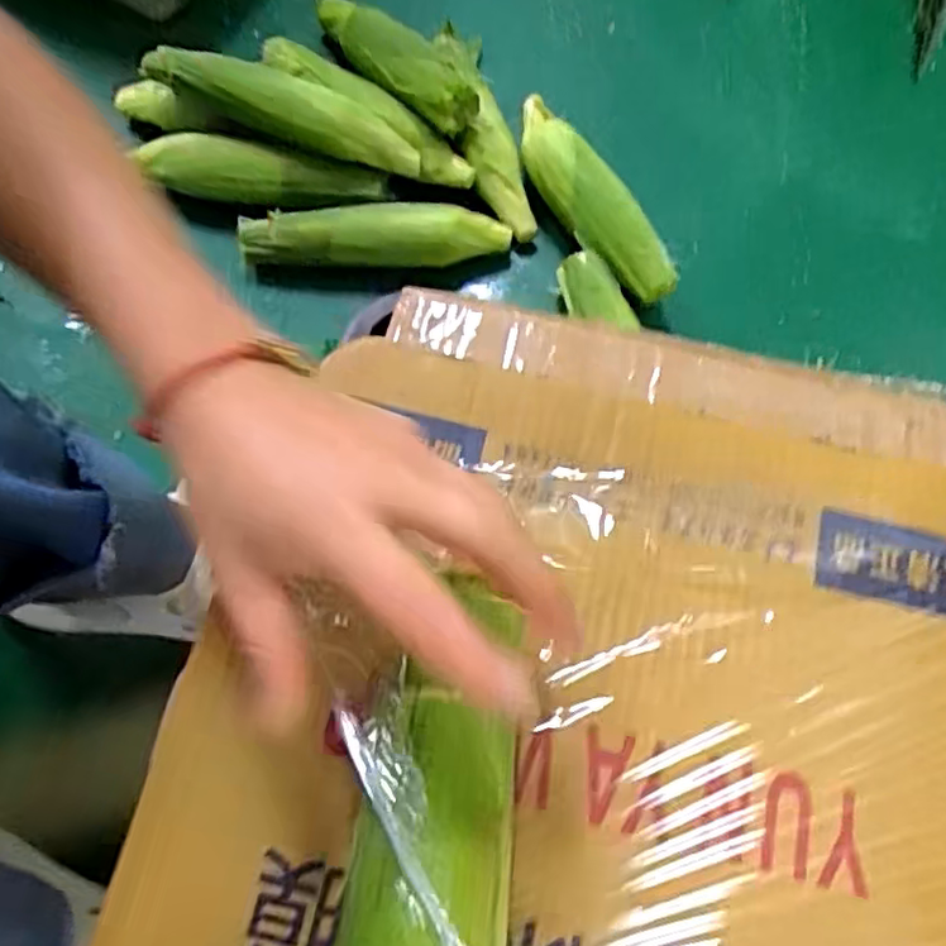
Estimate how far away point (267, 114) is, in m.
0.693
